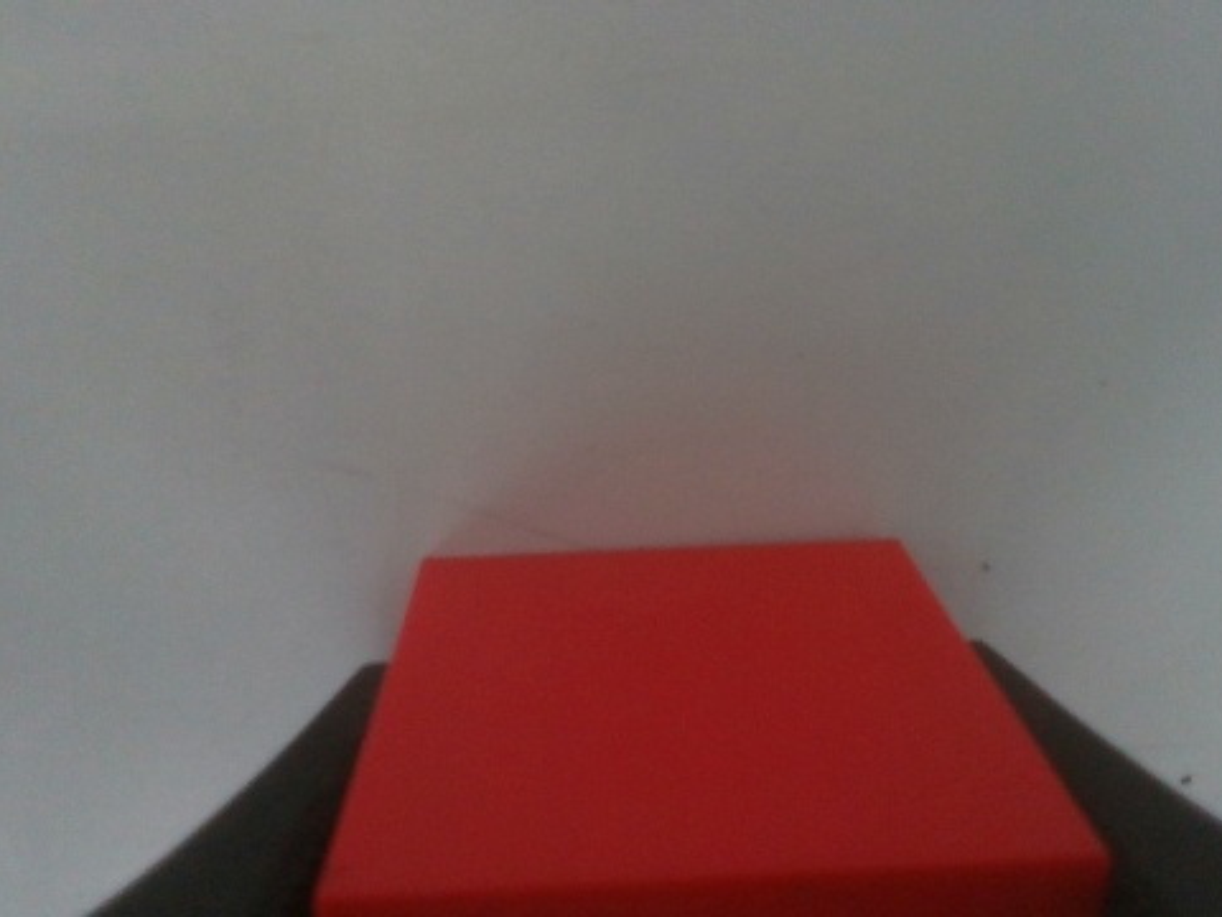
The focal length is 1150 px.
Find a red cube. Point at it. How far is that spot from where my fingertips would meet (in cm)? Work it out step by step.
Where the fingertips would meet: pixel (687, 758), depth ≈ 11.9 cm
Red cube: pixel (696, 729), depth ≈ 8.9 cm
Forward = object depth − fingertip depth = 8.9 − 11.9 = -3.0 cm
Right of the fingertips ≈ 0.0 cm
Down from the fingertips ≈ -1.0 cm
Straight-line distance = √(forward² + right² + down²) = √((-3.0)² + 0.0² + (-1.0)²) = 3.2 cm
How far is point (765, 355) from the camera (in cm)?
11.0
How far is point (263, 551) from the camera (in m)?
0.111
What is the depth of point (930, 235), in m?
0.108
